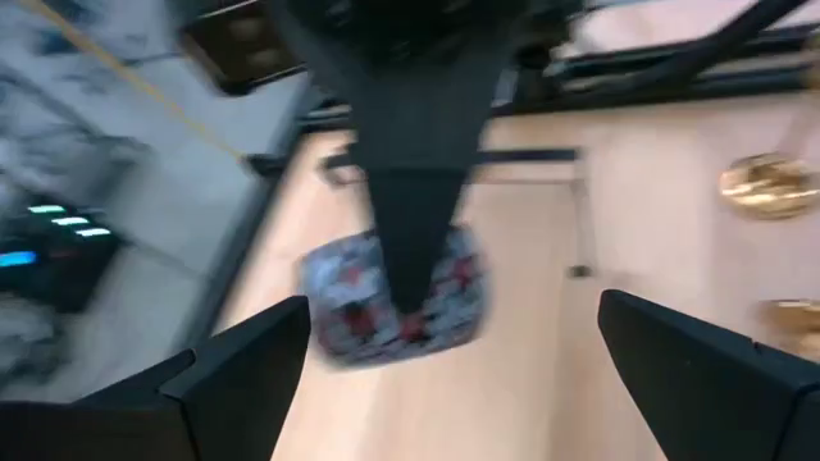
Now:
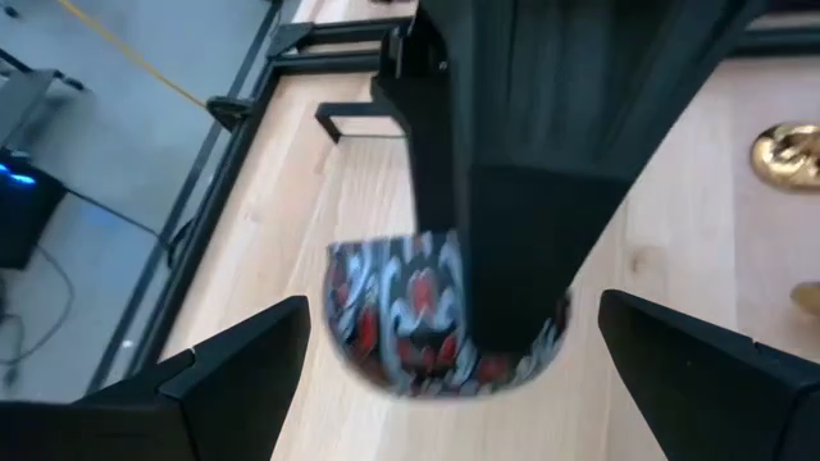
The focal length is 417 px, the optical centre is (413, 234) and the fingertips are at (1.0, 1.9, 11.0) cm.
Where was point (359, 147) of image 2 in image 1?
[355, 191]
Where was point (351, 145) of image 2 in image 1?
[350, 189]
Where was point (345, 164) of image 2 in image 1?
[347, 205]
